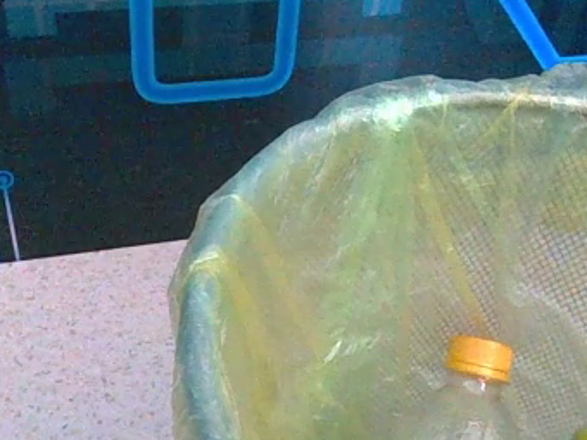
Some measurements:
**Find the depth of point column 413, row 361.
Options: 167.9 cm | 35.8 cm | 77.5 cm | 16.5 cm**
35.8 cm

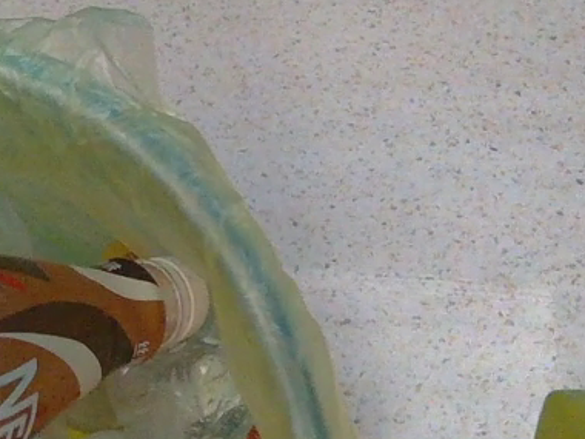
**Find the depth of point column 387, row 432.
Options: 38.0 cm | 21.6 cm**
38.0 cm

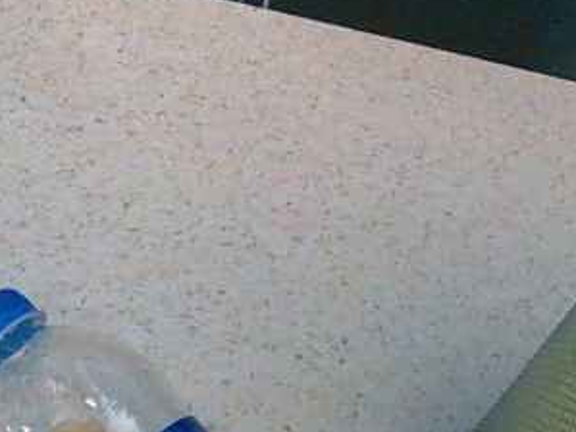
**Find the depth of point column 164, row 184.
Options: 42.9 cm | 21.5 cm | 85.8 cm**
42.9 cm

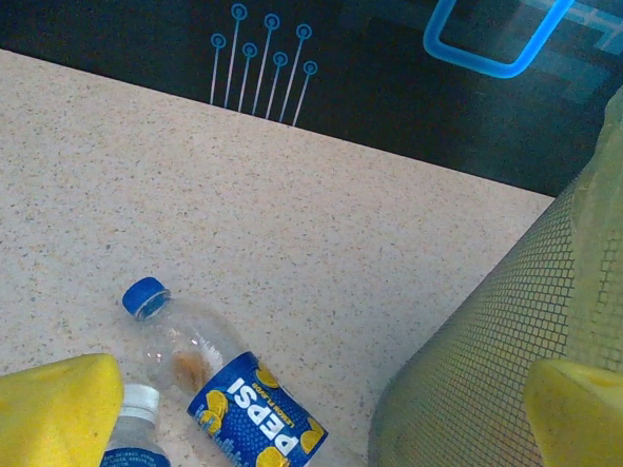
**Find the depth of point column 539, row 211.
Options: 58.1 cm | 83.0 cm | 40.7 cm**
58.1 cm

